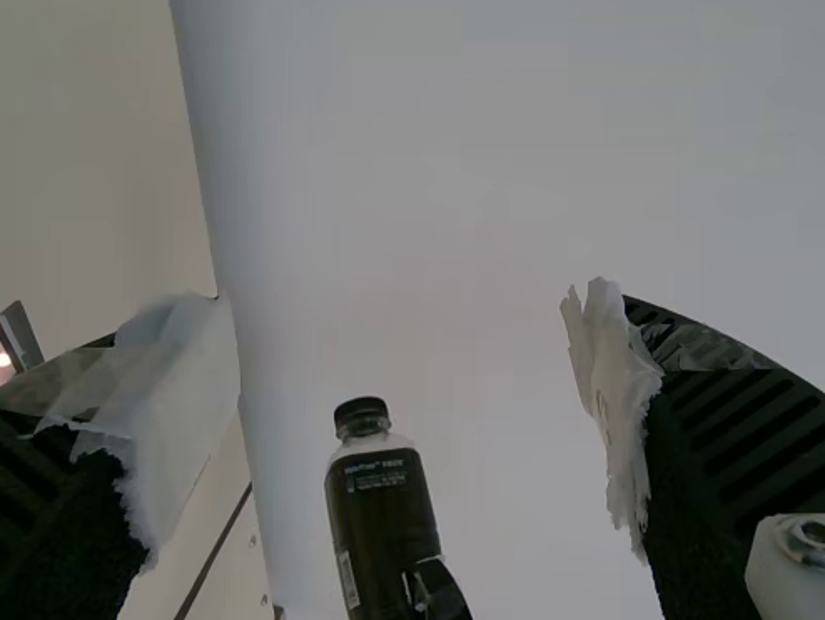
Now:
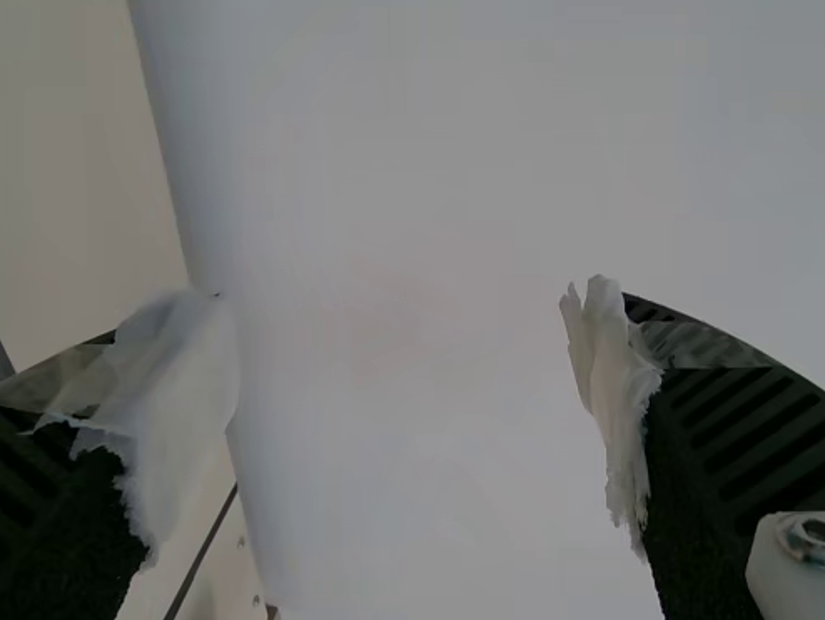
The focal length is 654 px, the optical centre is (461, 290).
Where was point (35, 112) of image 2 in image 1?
[76, 106]
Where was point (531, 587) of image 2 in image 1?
[542, 599]
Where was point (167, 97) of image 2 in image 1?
[201, 95]
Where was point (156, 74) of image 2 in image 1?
[190, 71]
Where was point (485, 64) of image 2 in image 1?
[522, 72]
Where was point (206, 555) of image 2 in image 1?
[217, 554]
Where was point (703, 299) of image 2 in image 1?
[732, 316]
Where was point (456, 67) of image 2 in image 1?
[493, 74]
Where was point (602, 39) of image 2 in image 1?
[642, 51]
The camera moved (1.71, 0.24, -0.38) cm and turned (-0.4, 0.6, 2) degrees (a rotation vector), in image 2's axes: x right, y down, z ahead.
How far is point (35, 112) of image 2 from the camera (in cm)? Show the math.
In image 1: (76, 106)
Lens distortion: small
With the camera's turn undone = (76, 106) rotated by (0.4, -0.6, -2) degrees = (60, 114)
Disparity in x = 60 − 35 = 25 px
Pixels from centre = 60 − 461 = -401 px
Depth = (focal length × move right − pixels from centre × move ahead) / disparity = (654 × 1.71 − (-401) × (-0.38)) / 25 = (1118.34 − 152.38) / 25 = 965.96 / 25 = 38.6 cm
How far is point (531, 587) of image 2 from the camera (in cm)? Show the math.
In image 1: (542, 599)
Lens distortion: small
With the camera's turn undone = (542, 599) rotated by (0.4, -0.6, -2) degrees = (545, 590)
Disparity in x = 545 − 531 = 14 px
Pixels from centre = 545 − 461 = 84 px
Depth = (focal length × move right − pixels from centre × move ahead) / disparity = (654 × 1.71 − 84 × (-0.38)) / 14 = (1118.34 − (-31.92)) / 14 = 1150.26 / 14 = 82.2 cm
